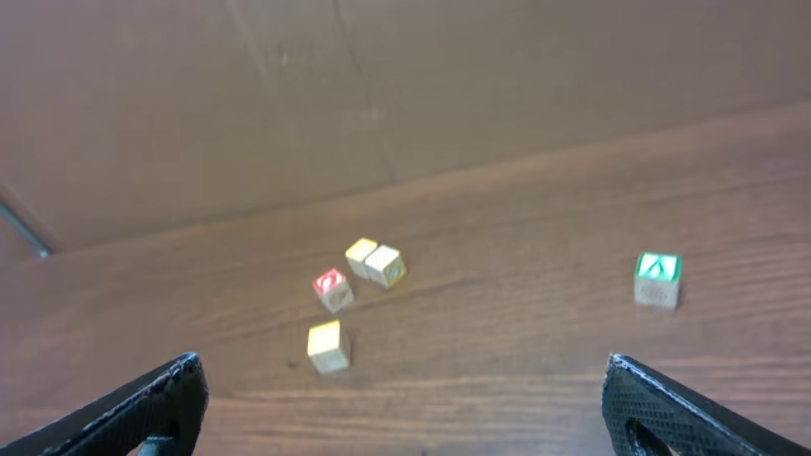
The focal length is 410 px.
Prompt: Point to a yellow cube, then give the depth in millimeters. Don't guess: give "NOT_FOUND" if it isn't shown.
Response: [327, 345], 367 millimetres

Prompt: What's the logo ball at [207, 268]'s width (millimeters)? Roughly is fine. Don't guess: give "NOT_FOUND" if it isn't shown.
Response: NOT_FOUND

